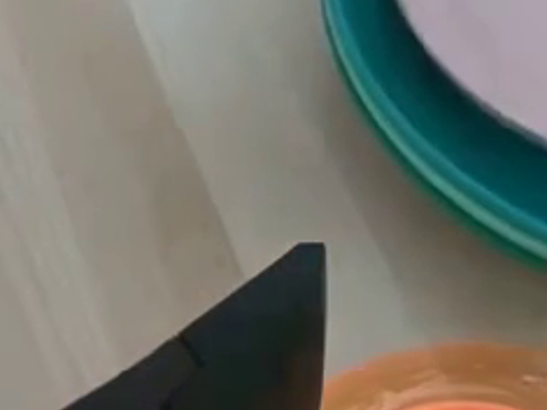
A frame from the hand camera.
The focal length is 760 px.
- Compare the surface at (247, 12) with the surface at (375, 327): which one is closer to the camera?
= surface at (375, 327)
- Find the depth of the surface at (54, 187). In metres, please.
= 0.282
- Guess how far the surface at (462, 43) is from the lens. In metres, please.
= 0.248
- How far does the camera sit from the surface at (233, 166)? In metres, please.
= 0.281
